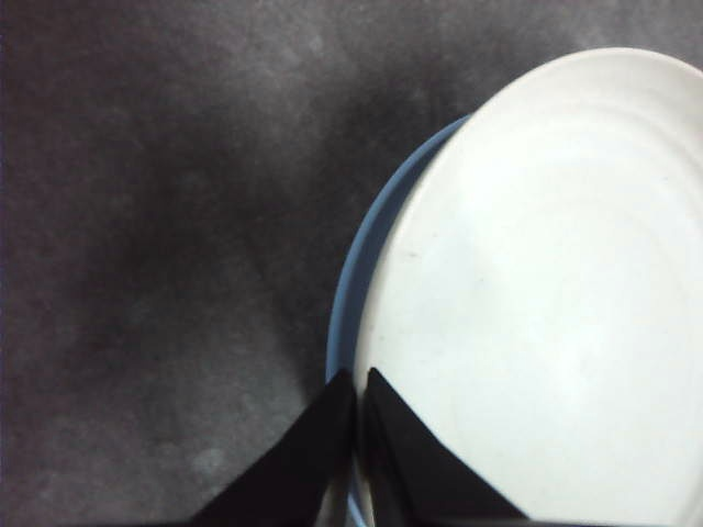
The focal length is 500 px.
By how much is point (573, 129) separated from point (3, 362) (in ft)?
0.64

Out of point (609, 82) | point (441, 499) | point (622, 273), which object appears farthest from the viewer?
point (622, 273)

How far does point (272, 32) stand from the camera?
0.18 meters

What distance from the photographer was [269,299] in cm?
17.3

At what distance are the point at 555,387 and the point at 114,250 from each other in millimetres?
156

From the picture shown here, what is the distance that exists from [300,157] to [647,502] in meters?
0.19

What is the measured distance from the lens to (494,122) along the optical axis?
0.515ft

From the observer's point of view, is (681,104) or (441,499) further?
(681,104)

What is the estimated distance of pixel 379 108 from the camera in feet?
0.65

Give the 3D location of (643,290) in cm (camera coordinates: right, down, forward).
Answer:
(11.2, 1.0, 19.9)

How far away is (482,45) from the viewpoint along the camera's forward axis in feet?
0.72

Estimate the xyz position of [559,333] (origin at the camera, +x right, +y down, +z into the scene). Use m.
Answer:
(0.072, 0.025, 0.181)

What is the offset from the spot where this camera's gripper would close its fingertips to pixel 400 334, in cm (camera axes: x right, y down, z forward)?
(1.1, -0.8, 2.8)

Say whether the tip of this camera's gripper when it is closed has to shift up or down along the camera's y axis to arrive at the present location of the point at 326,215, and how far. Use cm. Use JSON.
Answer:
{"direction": "up", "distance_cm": 4.8}

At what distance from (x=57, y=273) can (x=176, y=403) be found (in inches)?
2.10

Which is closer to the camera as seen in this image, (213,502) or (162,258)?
(213,502)

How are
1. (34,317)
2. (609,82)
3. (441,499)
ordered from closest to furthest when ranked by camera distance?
(441,499) < (34,317) < (609,82)

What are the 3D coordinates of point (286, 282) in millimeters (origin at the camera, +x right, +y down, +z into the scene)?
(-26, 7, 176)

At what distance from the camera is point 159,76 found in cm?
16.8

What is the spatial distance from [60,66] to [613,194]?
7.72 inches

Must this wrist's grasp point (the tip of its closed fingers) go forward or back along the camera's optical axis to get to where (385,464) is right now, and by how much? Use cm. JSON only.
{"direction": "back", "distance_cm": 3.5}

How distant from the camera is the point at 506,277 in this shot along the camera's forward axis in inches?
6.73

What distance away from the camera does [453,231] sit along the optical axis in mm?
161

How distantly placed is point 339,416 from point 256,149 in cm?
11.2

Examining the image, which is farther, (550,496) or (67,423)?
(550,496)

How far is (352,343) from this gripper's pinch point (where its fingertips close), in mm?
14

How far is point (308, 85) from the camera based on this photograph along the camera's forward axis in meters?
0.19
